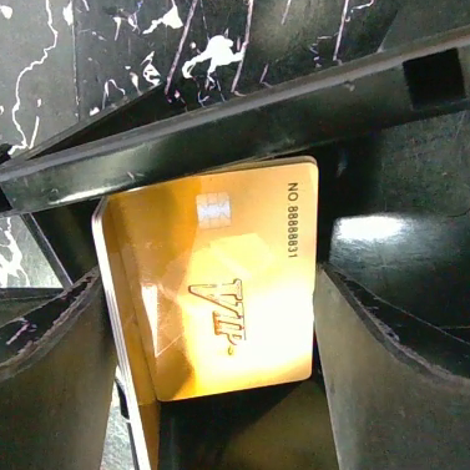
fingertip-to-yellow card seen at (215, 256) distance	18 millimetres
